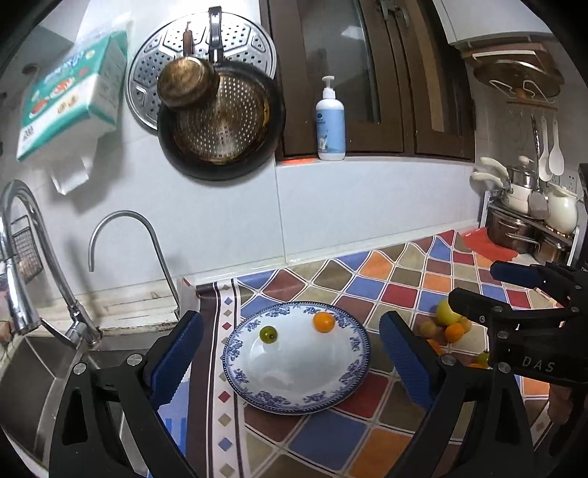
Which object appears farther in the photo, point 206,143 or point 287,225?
point 287,225

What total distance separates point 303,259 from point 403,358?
1.366ft

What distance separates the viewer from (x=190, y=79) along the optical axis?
0.735 feet

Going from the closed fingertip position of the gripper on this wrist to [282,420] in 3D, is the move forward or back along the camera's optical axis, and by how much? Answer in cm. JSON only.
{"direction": "forward", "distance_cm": 8.6}

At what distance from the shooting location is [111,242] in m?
0.373

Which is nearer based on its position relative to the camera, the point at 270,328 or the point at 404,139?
the point at 270,328

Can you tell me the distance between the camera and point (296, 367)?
290mm

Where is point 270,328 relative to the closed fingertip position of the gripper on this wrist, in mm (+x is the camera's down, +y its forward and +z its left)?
(88, 208, 33)

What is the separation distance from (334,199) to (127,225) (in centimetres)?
43.9

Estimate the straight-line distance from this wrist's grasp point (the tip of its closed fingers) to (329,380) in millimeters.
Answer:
197

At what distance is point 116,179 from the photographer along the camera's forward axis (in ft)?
1.074

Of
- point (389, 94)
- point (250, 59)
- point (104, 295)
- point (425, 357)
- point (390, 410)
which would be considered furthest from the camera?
point (389, 94)

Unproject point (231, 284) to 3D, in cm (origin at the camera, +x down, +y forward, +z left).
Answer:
(7.0, 44.1, 12.1)

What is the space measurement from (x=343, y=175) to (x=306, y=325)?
305 mm

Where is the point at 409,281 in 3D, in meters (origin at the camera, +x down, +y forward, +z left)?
(0.070, 0.447, -0.262)

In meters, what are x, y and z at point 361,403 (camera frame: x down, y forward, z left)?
(0.192, 0.224, -0.088)

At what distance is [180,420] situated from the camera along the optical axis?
0.695 feet

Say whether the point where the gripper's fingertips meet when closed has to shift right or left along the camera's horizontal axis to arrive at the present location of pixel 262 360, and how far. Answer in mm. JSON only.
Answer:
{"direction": "left", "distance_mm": 43}

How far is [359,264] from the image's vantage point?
0.495 metres

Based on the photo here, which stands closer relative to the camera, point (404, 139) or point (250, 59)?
point (250, 59)

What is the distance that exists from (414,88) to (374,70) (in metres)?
0.140

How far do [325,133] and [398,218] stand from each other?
28.0cm

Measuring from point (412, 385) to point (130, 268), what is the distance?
52.6 cm

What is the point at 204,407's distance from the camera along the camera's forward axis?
0.232 metres

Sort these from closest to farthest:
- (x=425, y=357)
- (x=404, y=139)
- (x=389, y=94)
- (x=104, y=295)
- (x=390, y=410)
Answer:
(x=425, y=357)
(x=390, y=410)
(x=104, y=295)
(x=389, y=94)
(x=404, y=139)

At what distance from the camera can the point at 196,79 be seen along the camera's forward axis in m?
0.227

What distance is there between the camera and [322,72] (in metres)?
0.410
